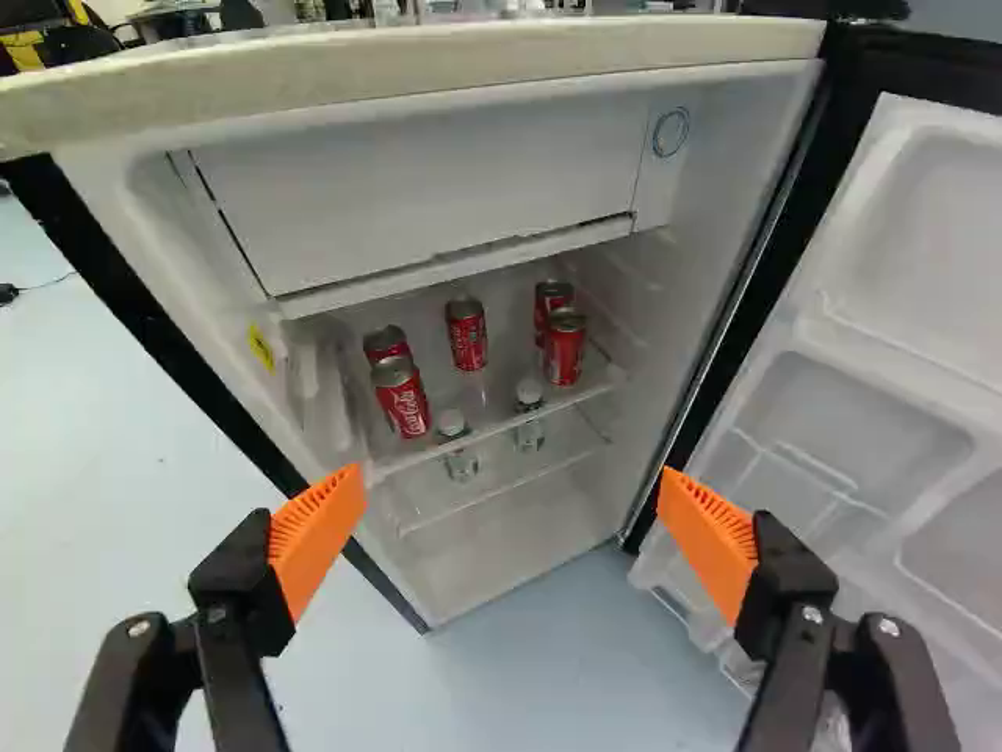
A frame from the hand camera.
Is the can at (x=401, y=398) nearer to the camera than the fridge at (x=756, y=195), or the other way round?

The fridge

How far should the jaws open to grab the can at (x=401, y=398)? (in millimetres) No need to be exact.

53mm

Measure the can at (x=401, y=398) for me, longest side. (in millimetres) No need to be exact.

108mm

